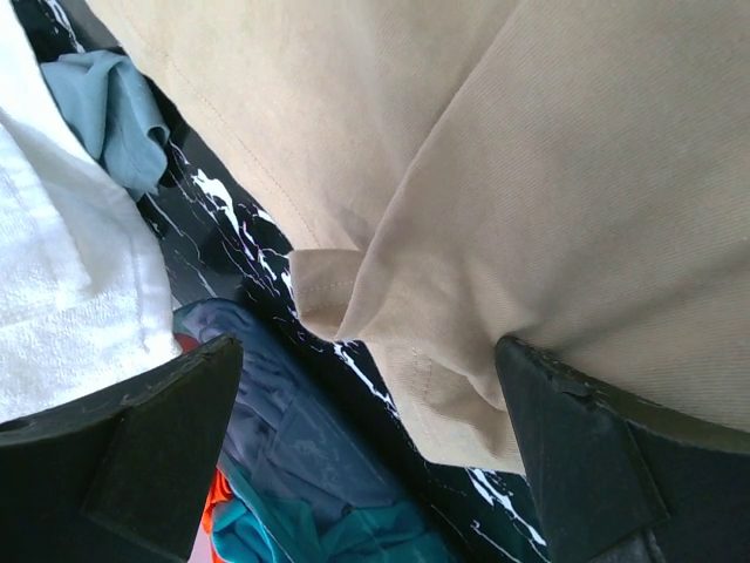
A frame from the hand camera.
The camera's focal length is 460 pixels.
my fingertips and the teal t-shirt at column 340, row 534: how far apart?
14.3 centimeters
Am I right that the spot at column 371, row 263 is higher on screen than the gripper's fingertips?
yes
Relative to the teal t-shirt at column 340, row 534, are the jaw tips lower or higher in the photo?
higher
